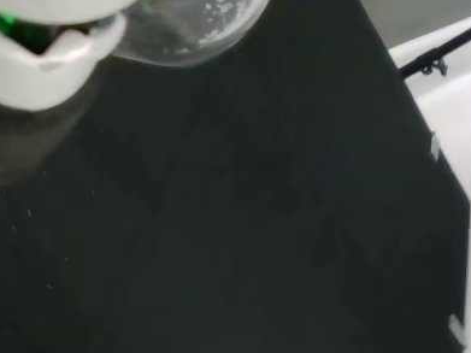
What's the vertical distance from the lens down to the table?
30.4 cm

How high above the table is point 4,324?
0.0 cm

